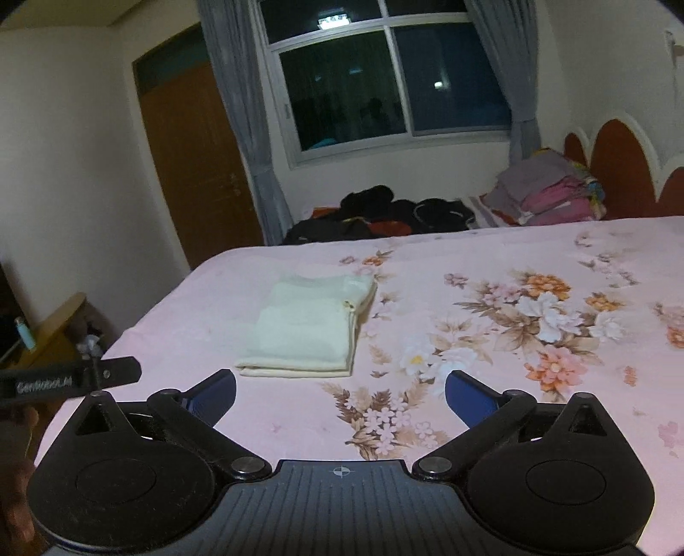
(1) How much distance separates the camera from the spot at pixel (341, 248)? (Unit: inches) Return JSON.
Solution: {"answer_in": 34.2}
(2) Let me know the depth of the spot at pixel (525, 244). (Unit: inches) Return JSON.
Solution: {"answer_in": 27.2}
(3) What distance is the spot at pixel (535, 264) from the camera at? (Unit: inches) Return JSON.
Solution: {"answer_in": 23.9}
(4) Hey, which is nearer the camera, the spot at pixel (222, 104) or the spot at pixel (245, 346)? Return JSON.
Solution: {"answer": "spot at pixel (245, 346)"}
(5) At what distance from the camera does the spot at pixel (380, 318) appear? (Unit: inches) Return JSON.
Solution: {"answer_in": 21.9}
(6) what depth is the spot at pixel (588, 348) at
(Unit: inches) Return JSON.
Solution: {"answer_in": 14.4}
(7) Distance between the spot at pixel (380, 318) and the spot at pixel (525, 244) please
(Unit: inches) Return JSON.
Solution: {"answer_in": 17.4}
